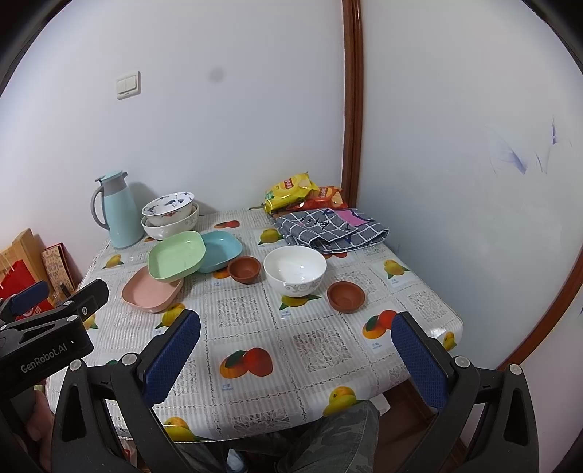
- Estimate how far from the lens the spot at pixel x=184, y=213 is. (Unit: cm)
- 60.1 cm
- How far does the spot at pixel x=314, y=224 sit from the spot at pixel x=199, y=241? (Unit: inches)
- 12.2 in
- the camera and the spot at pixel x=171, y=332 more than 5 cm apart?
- Yes
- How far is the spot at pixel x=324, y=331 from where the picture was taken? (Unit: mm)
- 369 mm
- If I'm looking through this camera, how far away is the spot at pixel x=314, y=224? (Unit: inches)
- 24.4 in
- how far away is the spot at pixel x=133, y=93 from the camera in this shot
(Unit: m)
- 0.451 m
